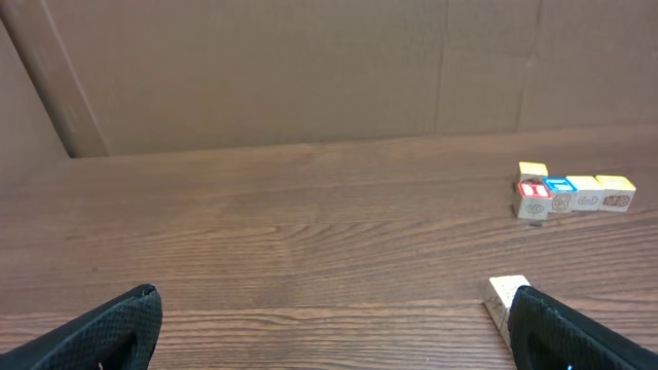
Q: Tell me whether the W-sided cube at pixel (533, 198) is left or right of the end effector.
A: right
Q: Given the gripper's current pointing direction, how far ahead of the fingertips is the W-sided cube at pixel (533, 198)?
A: 10in
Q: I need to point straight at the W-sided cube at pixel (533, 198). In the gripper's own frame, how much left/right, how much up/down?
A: right by 9in and down by 4in
